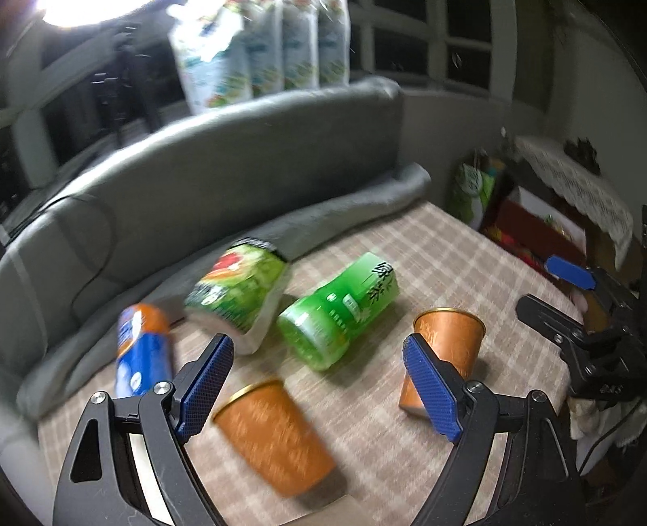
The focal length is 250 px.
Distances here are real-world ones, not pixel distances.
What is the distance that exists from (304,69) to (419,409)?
1.606 ft

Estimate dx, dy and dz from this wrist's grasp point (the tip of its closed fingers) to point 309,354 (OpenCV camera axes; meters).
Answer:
(-0.008, 0.038, 0.074)

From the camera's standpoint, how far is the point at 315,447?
14.2cm

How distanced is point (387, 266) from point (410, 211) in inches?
7.70

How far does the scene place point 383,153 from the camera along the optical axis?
0.387m

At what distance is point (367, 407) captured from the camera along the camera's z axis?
0.650 feet

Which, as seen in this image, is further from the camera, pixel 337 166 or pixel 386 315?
pixel 337 166

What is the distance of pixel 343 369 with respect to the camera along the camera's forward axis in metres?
0.227

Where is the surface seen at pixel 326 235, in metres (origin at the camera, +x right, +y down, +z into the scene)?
(0.010, -0.045, 0.338)

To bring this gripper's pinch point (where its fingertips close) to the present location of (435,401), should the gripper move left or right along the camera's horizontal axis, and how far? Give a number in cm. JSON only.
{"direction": "right", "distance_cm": 4.3}

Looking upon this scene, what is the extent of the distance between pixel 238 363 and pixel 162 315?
0.103m

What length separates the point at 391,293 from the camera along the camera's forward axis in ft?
0.798

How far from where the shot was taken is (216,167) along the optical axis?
247 millimetres

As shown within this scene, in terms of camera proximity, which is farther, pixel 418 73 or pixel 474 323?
pixel 418 73

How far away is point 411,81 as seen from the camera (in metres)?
1.210

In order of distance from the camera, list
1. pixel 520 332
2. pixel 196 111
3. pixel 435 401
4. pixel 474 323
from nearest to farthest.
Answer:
1. pixel 435 401
2. pixel 474 323
3. pixel 520 332
4. pixel 196 111

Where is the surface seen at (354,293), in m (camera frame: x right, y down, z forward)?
(0.031, 0.021, 0.218)

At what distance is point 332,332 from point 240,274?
95mm

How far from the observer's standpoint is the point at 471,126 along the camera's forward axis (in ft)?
1.668

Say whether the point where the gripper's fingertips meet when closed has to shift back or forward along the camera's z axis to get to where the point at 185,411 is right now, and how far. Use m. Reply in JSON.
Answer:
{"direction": "back", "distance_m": 0.067}

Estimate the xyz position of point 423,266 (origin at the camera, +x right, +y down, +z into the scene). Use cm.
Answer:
(13.8, -0.3, 30.9)

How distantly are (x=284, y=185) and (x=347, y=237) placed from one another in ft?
0.381

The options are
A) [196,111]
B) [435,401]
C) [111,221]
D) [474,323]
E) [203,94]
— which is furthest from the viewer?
[196,111]

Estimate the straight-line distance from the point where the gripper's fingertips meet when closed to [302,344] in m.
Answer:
0.081

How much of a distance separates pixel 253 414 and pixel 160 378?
4.27 inches

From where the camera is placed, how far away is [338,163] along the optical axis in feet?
1.141
